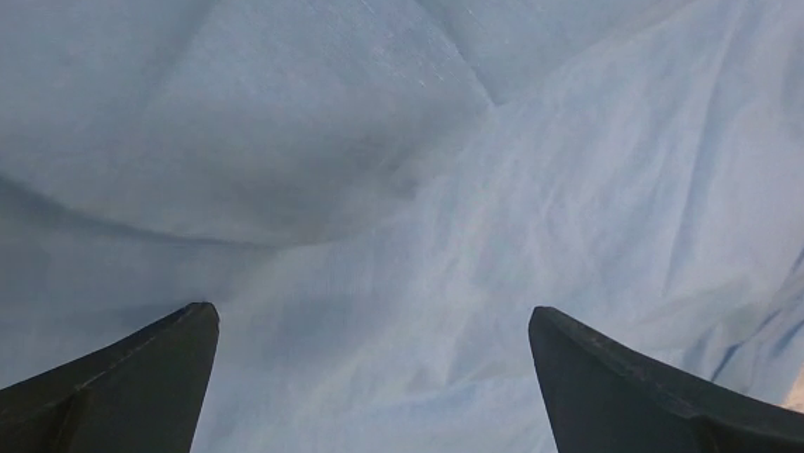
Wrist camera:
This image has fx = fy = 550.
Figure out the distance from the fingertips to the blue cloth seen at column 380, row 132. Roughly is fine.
approx. 7 centimeters

